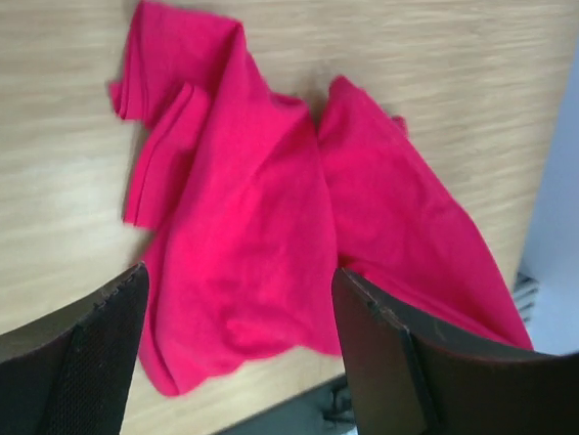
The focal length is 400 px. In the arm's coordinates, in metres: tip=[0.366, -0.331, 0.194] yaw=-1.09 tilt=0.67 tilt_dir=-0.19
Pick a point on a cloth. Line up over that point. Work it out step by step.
Cloth: at (259, 200)
Going straight down, the gripper lands at: (142, 174)
Gap right in the image ~ 0.086 m
Gap up in the image ~ -0.027 m
Image right, in the arm's axes = (cos(yaw), sin(yaw)) = (cos(-1.09), sin(-1.09)) = (0.462, -0.887)
Image up, in the arm's axes = (-sin(yaw), cos(yaw)) = (0.887, 0.462)
Move = gap right * image right + gap up * image up = 0.086 * (0.462, -0.887) + (-0.027) * (0.887, 0.462) = (0.016, -0.089) m
Target = tip + move = (0.366, -0.331) + (0.016, -0.089) = (0.382, -0.420) m
Distance to move = sqrt(0.016**2 + (-0.089)**2) = 0.090 m
Lined up before moving (within 0.02 m)? 0.090 >= 0.02, so no
